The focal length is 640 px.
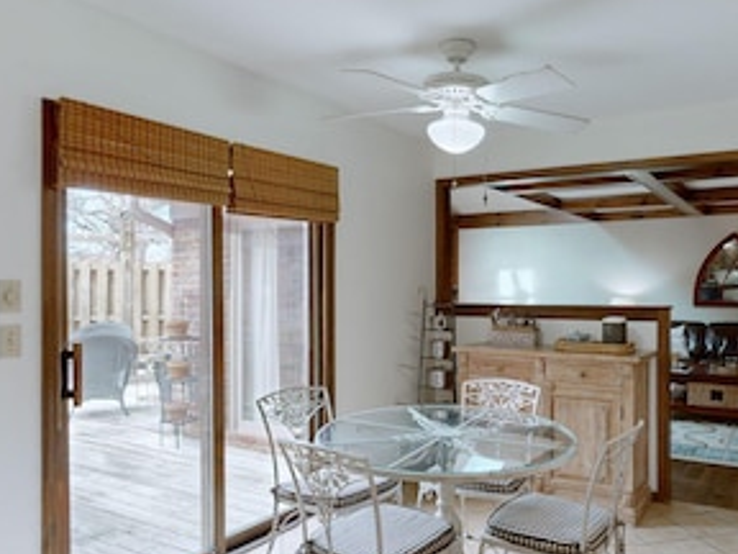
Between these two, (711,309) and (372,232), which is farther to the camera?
(711,309)

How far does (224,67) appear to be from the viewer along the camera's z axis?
3344 mm

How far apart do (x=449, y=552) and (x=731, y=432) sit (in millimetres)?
4766

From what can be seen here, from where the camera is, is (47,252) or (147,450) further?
(147,450)

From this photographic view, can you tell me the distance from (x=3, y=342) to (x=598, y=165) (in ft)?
11.2

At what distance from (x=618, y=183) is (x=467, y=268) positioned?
12.0 ft

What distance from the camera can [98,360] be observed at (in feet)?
9.64

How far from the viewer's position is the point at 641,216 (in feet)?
25.3

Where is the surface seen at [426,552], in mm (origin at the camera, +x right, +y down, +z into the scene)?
(216, 963, 2207)

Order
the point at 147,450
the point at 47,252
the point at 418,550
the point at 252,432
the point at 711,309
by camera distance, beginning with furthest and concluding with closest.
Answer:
1. the point at 711,309
2. the point at 252,432
3. the point at 147,450
4. the point at 47,252
5. the point at 418,550

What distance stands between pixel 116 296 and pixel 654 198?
18.7 feet

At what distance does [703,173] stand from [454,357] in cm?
259

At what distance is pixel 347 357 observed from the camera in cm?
405

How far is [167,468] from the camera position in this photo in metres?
3.33

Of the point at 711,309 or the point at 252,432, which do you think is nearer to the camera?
the point at 252,432

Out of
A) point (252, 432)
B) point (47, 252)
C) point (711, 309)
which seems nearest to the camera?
point (47, 252)

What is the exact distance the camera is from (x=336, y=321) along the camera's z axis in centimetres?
398

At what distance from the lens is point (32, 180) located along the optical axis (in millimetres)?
2591

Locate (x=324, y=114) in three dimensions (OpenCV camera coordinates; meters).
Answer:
(-0.24, -0.98, 3.97)

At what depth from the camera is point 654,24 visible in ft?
8.48

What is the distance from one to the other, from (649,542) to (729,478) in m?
1.56

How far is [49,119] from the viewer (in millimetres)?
2623

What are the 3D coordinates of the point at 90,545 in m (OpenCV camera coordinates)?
(-1.21, 1.20, 3.05)
